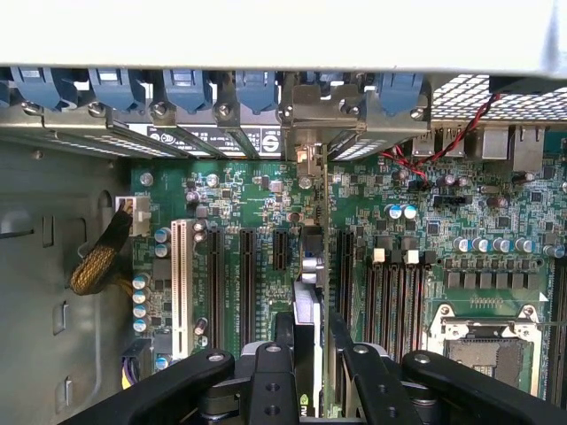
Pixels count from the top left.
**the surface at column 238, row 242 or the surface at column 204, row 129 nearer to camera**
surface at column 204, row 129

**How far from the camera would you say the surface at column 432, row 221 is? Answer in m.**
0.222

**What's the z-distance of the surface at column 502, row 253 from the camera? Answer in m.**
0.224

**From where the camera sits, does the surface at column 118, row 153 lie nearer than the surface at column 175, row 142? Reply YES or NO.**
NO

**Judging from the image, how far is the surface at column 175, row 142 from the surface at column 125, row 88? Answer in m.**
0.056

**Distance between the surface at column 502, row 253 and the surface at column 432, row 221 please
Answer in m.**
0.051

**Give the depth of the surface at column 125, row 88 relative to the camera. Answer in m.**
0.098

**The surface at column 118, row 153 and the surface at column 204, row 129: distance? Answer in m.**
0.090

